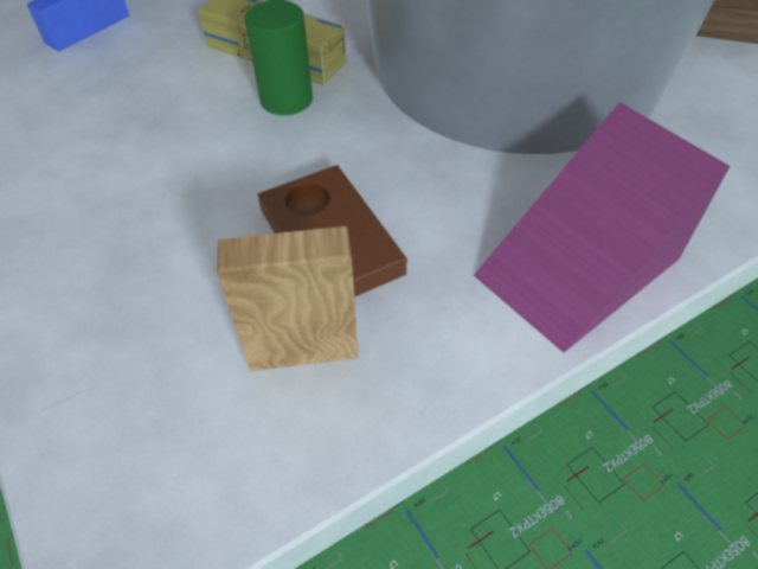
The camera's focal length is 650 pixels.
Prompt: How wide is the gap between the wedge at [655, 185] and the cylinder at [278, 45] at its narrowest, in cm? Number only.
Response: 17.6

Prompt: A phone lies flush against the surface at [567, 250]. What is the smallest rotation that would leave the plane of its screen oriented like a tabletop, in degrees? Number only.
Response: 35

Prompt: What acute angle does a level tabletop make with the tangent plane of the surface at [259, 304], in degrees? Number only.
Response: 90

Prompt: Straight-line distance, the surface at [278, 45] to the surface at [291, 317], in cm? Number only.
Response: 19.7

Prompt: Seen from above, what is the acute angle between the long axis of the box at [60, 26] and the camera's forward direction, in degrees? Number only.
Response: 41

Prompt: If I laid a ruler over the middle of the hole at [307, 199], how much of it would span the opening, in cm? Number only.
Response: 2.6

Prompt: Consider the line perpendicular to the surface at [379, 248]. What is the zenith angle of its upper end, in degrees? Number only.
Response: 0

